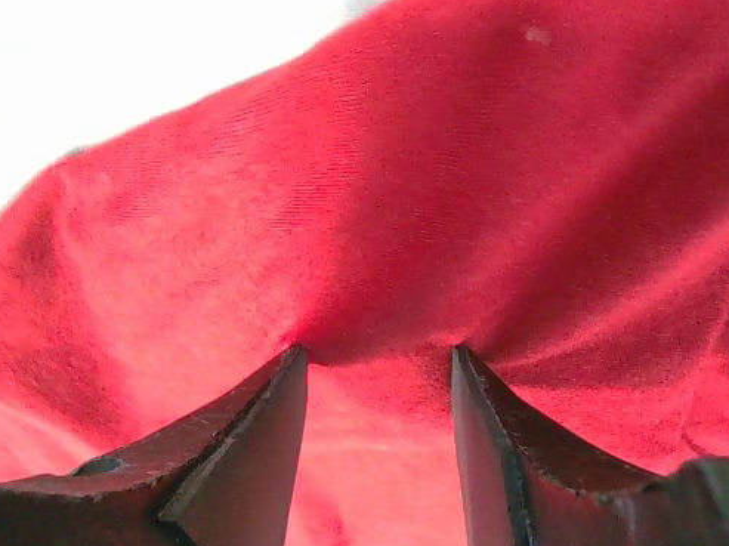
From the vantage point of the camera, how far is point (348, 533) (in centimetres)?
19.1

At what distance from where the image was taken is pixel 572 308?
12.2cm

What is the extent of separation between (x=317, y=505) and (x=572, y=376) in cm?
9.5

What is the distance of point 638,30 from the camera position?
3.55 inches

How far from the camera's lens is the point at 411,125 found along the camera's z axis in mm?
106

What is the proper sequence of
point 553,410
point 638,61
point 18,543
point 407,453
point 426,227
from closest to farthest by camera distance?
point 18,543, point 638,61, point 426,227, point 553,410, point 407,453

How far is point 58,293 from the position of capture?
0.146 meters

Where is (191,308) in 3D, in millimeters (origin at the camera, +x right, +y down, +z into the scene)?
(-41, 9, 142)

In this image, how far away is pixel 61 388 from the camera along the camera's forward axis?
161 millimetres

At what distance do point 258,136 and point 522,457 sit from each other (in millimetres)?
74

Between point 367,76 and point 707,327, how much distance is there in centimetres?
8.9

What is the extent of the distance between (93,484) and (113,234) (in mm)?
82

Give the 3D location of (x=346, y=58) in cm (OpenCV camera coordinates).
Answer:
(-0.3, -3.7, 10.1)

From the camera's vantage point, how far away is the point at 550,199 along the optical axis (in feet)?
0.365

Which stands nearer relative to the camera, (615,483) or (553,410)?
(615,483)

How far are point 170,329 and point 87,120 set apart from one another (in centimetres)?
5.2

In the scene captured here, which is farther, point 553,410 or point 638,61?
point 553,410

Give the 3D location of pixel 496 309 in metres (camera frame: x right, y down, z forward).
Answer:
(0.030, 0.008, 0.129)

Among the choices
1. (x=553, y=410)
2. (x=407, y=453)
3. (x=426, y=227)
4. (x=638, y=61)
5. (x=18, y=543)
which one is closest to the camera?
(x=18, y=543)

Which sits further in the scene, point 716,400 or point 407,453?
point 407,453

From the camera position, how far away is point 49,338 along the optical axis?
152 millimetres

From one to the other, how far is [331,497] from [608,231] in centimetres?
11.9

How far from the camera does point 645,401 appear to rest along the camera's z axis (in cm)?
13.3
